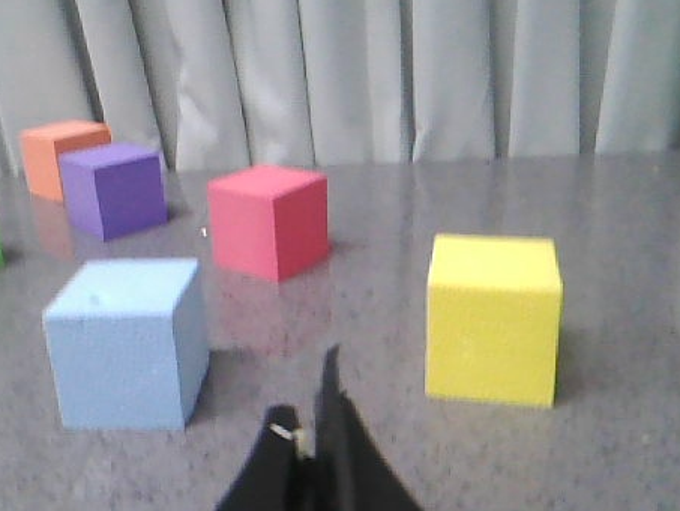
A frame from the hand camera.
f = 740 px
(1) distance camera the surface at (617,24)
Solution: As far as I can tell, the surface at (617,24) is 73.5 cm from the camera.
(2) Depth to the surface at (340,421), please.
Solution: The estimated depth of the surface at (340,421) from the camera is 10.4 cm.
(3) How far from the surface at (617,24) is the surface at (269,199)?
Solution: The surface at (617,24) lies at a distance from the surface at (269,199) of about 44.3 cm.
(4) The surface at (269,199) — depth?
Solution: The surface at (269,199) appears at a camera distance of 48.3 cm.
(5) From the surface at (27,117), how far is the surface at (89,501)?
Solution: The surface at (27,117) and the surface at (89,501) are 56.4 cm apart.
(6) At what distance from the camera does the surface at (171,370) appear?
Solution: The depth of the surface at (171,370) is 33.8 cm.
